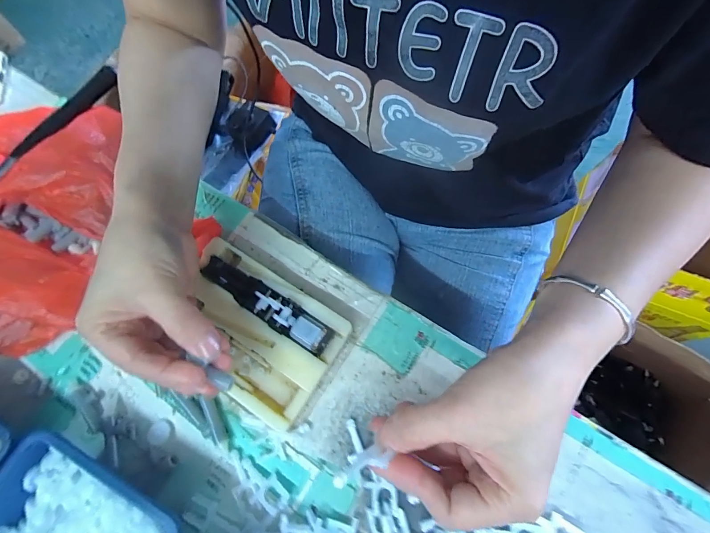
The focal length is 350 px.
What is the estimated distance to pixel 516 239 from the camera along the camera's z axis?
0.379 m

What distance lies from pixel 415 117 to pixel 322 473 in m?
0.249

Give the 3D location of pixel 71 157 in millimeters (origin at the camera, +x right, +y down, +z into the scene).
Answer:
(-251, -97, 310)

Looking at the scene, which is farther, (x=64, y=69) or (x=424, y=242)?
(x=64, y=69)

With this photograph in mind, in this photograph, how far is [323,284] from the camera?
29.1 cm

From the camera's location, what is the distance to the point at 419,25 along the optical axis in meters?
0.184

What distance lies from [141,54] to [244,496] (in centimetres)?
34.4

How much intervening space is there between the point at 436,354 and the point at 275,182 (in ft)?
0.835

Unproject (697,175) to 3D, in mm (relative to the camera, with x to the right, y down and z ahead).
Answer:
(205, -54, 208)

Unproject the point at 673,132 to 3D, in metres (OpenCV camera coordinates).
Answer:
(0.186, -0.078, 0.204)

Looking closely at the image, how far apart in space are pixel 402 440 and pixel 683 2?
0.226 m

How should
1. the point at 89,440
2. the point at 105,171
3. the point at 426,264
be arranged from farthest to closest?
1. the point at 426,264
2. the point at 105,171
3. the point at 89,440

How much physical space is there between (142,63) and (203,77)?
46 millimetres

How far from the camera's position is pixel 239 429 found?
0.846 ft

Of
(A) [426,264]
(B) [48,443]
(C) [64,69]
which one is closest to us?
(B) [48,443]

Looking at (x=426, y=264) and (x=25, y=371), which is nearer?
(x=25, y=371)

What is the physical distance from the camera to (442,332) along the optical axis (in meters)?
0.270

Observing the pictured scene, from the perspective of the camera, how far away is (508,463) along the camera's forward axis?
0.160 meters

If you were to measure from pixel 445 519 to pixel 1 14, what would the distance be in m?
2.256

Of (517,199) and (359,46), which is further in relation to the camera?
(517,199)

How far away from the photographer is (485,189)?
33.2 cm

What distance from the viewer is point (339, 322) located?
26.2 centimetres

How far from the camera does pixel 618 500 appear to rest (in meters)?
0.226
